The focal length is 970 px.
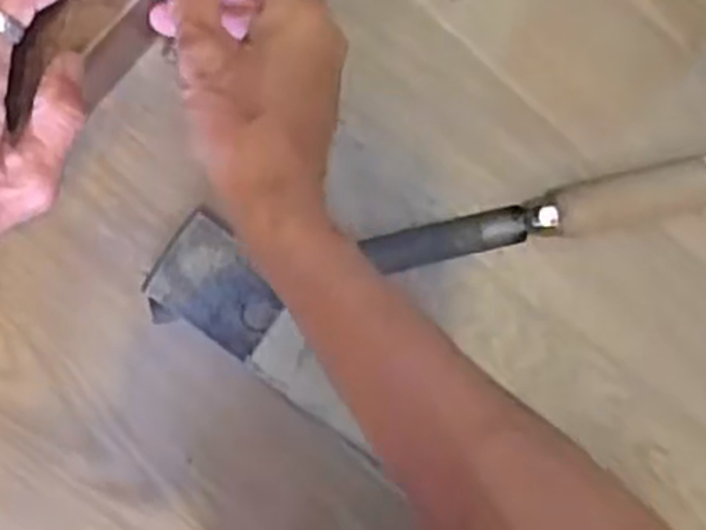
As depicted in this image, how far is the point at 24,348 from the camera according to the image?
50.9 cm

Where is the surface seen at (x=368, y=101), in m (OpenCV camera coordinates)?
(0.008, -0.087, 0.519)

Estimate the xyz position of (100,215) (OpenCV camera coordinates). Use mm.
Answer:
(-132, -26, 506)

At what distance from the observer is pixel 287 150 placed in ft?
1.269

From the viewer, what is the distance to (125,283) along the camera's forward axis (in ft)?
1.666

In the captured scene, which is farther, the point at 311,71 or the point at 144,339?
the point at 144,339

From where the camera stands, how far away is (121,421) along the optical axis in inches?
20.14

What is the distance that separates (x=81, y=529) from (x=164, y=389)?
88 millimetres

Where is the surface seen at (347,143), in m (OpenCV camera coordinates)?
(-0.003, -0.065, 0.518)

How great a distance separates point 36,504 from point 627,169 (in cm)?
36.2

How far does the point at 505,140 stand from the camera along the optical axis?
51.8 cm

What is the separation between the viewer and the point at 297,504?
0.511 metres

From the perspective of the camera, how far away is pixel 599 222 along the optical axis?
19.75 inches

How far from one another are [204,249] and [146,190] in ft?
0.149

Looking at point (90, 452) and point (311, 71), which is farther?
point (90, 452)

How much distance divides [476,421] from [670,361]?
244 millimetres

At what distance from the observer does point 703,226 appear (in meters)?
0.527

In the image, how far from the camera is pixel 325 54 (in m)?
0.400

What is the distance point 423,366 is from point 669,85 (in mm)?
269

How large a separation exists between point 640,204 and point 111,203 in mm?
275
